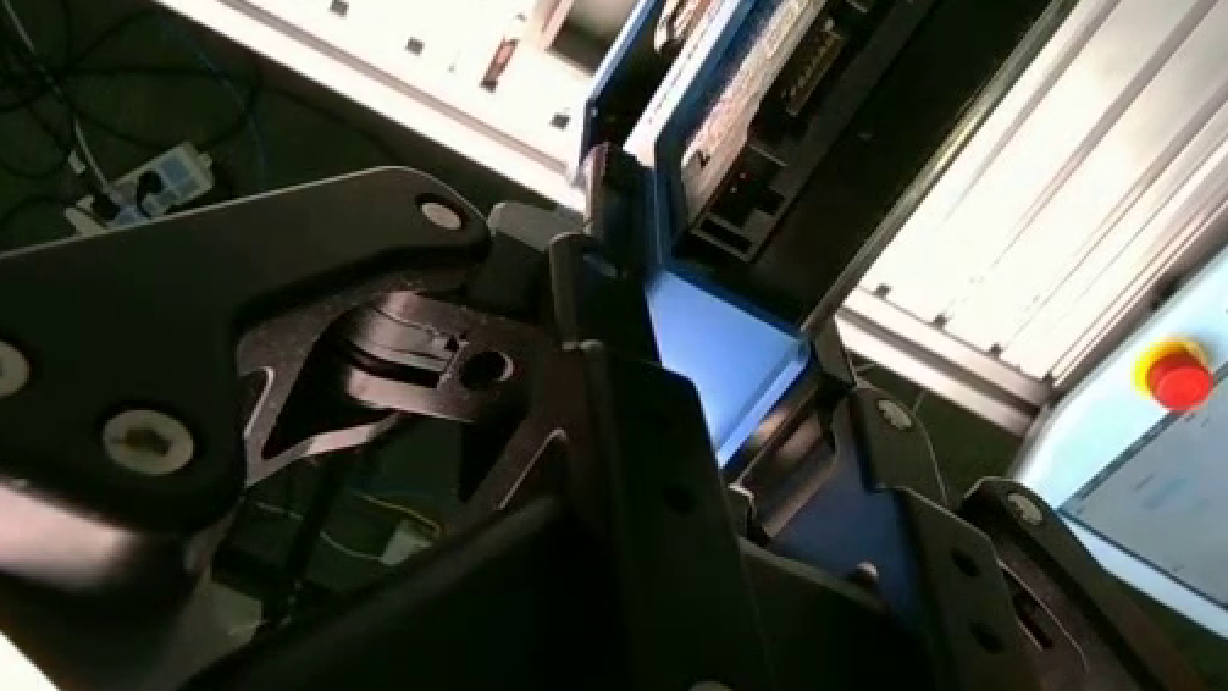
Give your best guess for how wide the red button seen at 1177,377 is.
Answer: 3.1 cm
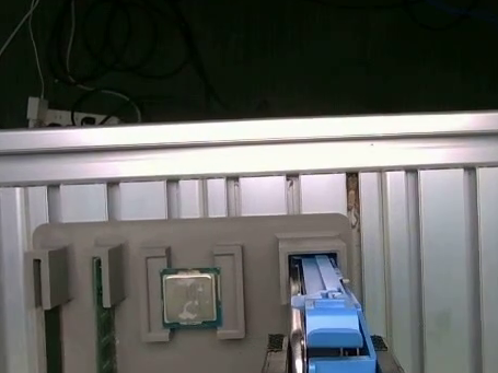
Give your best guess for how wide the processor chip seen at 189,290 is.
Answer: 3.5 cm
